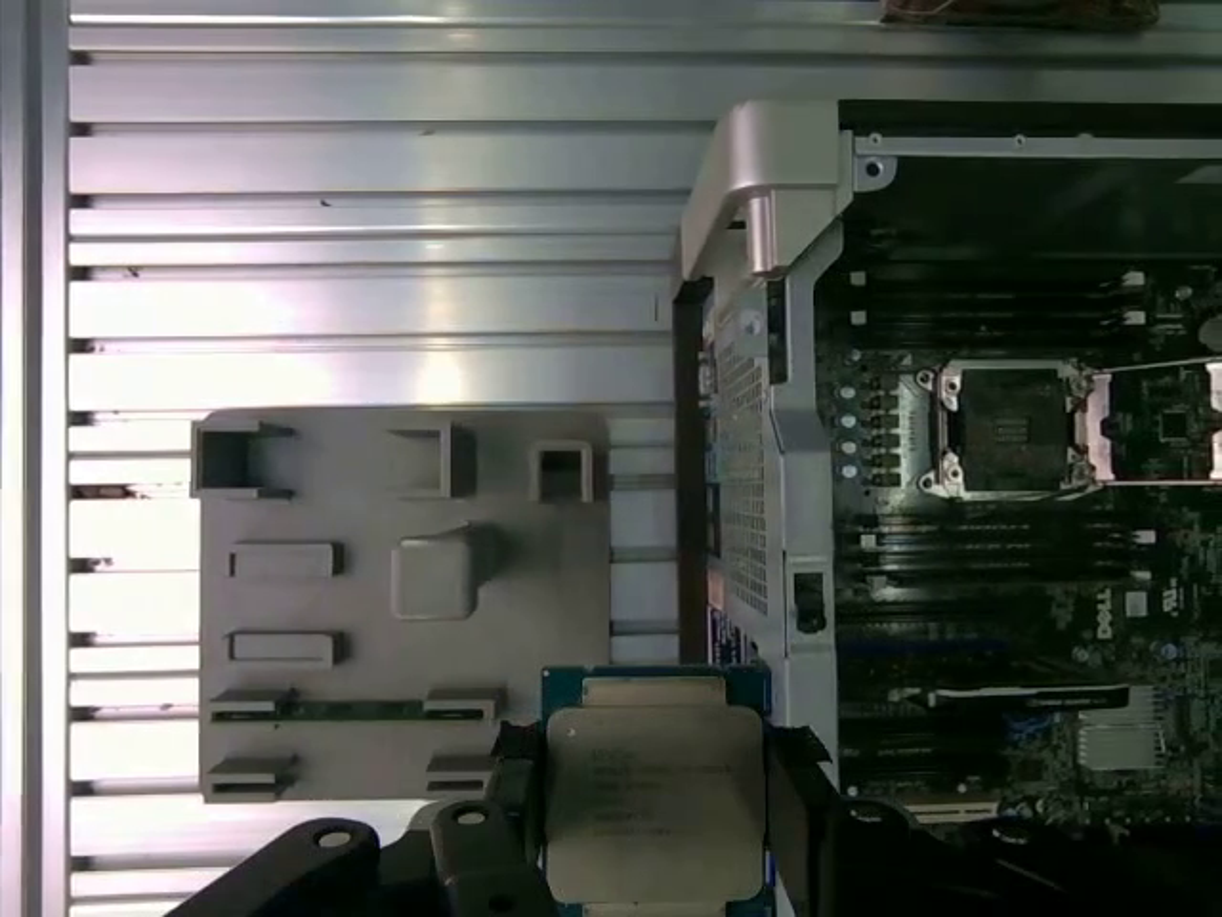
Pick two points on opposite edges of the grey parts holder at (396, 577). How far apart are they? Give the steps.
Physical size ≈ 21.7 cm
Edge pixels: (201, 605), (607, 599)
Size in the image = √((607 - 201)² + (605 - 599)²) = 406 px
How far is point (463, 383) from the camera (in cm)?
41.4
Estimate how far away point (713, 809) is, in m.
0.143
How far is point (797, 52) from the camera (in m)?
0.425
